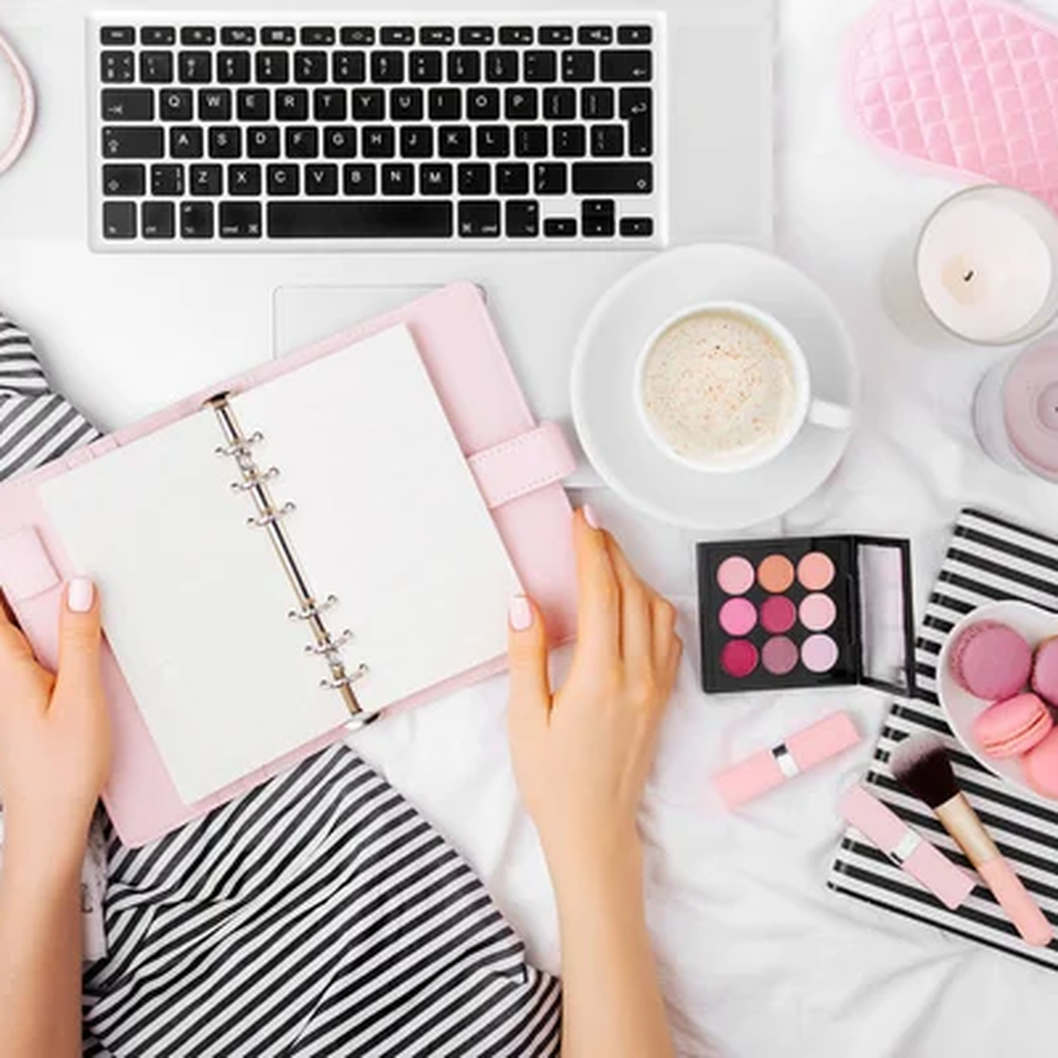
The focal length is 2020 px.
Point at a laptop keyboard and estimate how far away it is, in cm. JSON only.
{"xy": [376, 133], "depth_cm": 97.9}
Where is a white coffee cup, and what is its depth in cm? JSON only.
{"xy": [794, 371], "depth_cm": 94.5}
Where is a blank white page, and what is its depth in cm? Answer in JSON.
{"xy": [194, 604], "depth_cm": 98.1}
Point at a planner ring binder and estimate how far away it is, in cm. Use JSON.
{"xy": [289, 559], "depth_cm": 98.3}
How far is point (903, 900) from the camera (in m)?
1.002
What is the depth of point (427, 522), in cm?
98.7
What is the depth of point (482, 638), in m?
0.992
